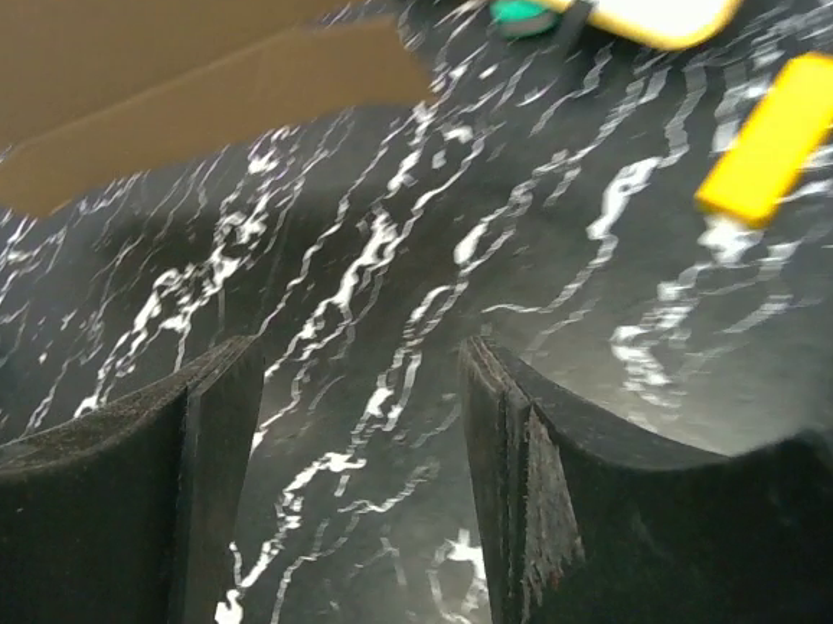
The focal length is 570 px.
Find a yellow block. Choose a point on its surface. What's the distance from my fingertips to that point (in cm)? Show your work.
Where the fingertips would meet: at (356, 347), depth ≈ 14.9 cm
Yellow block: at (755, 173), depth ≈ 25.9 cm
Ahead = object depth - fingertip depth = 25.9 - 14.9 = 11.0 cm
Right of the fingertips ≈ 17.8 cm
Down from the fingertips ≈ -6.7 cm
Distance = sqrt(ahead^2 + right^2 + down^2) = sqrt(11.0^2 + 17.8^2 + (-6.7)^2) = 22.0 cm
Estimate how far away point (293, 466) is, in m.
0.32
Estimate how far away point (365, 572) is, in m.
0.28
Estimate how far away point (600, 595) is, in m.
0.07
